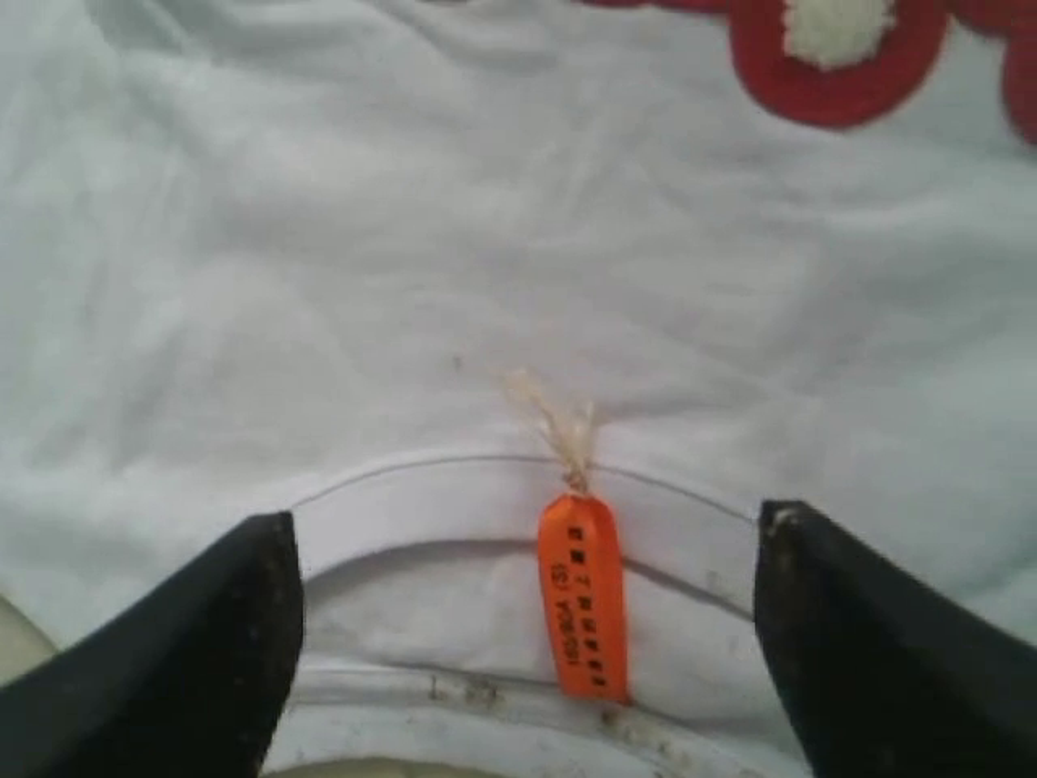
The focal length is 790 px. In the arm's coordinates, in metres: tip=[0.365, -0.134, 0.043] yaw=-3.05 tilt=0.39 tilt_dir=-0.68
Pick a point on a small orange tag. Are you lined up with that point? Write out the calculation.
Small orange tag: pixel (584, 597)
Where the gripper would land: (596, 476)
Offset right in the image ≈ -0.001 m
Offset up in the image ≈ -0.024 m
Image right, in the arm's axes = (cos(yaw), sin(yaw)) = (cos(-3.05), sin(-3.05)) = (-0.996, -0.091)
Image up, in the arm's axes = (-sin(yaw), cos(yaw)) = (0.091, -0.996)
Move = offset right × image right + offset up × image up = -0.001 × (-0.996, -0.091) + (-0.024) × (0.091, -0.996) = (-0.001, 0.024) m
Target = tip + move = (0.365, -0.134) + (-0.001, 0.024) = (0.364, -0.110) m
Length of the move = √((-0.001)² + 0.024²) = 0.024 m
Lined up (within 0.02 m)? 0.024 ≥ 0.02, so no
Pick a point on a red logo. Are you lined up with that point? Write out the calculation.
Red logo: pixel (836, 57)
Where the gripper would land: (596, 476)
Offset right in the image ≈ 0.046 m
Offset up in the image ≈ 0.086 m
Image right, in the arm's axes = (cos(yaw), sin(yaw)) = (cos(-3.05), sin(-3.05)) = (-0.996, -0.091)
Image up, in the arm's axes = (-sin(yaw), cos(yaw)) = (0.091, -0.996)
Move = offset right × image right + offset up × image up = 0.046 × (-0.996, -0.091) + 0.086 × (0.091, -0.996) = (-0.038, -0.090) m
Target = tip + move = (0.365, -0.134) + (-0.038, -0.090) = (0.327, -0.224) m
Length of the move = √((-0.038)² + (-0.090)²) = 0.098 m
Lined up (within 0.02 m)? 0.098 ≥ 0.02, so no
